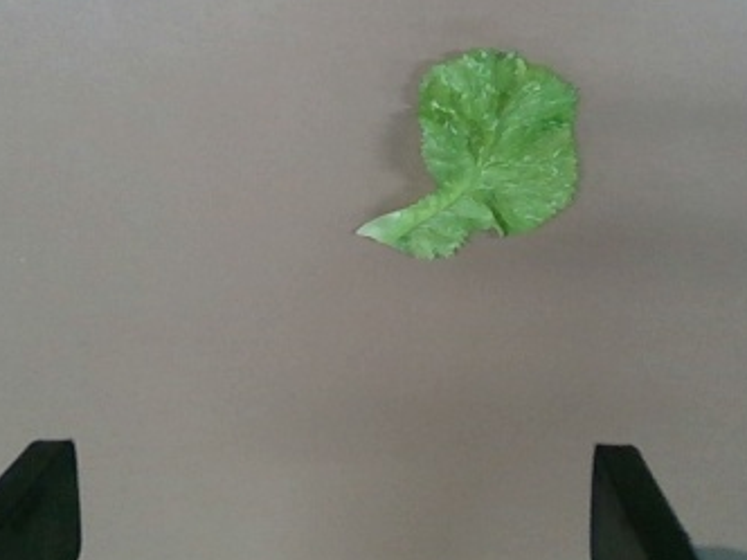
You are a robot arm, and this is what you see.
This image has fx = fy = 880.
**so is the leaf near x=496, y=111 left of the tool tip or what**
nope

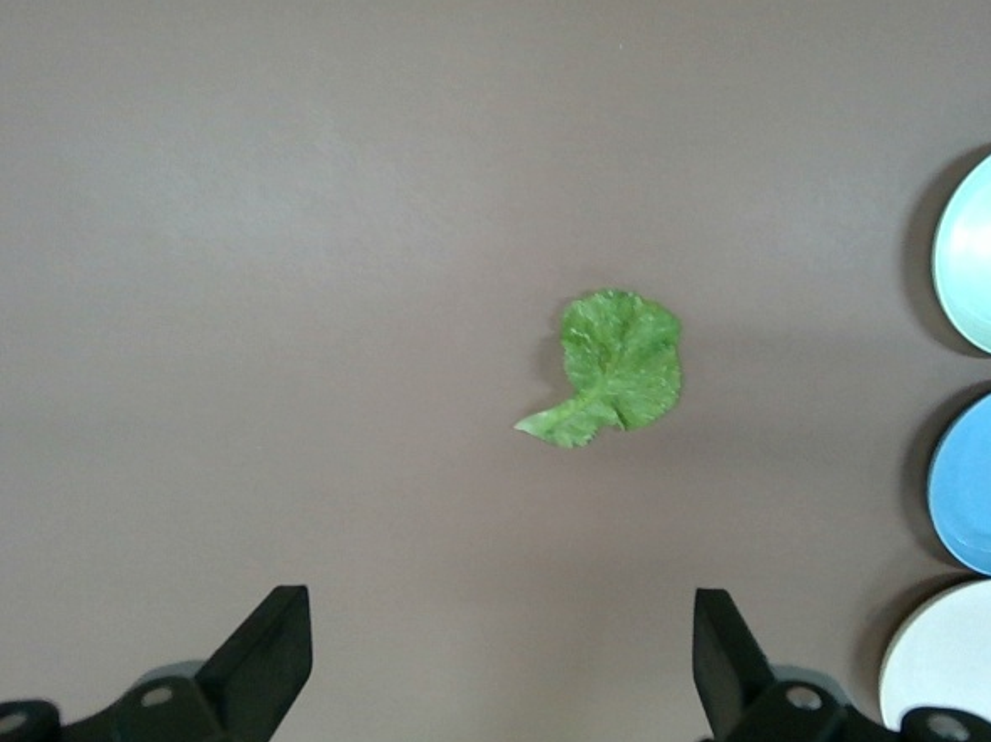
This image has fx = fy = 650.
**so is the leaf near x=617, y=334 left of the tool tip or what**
nope

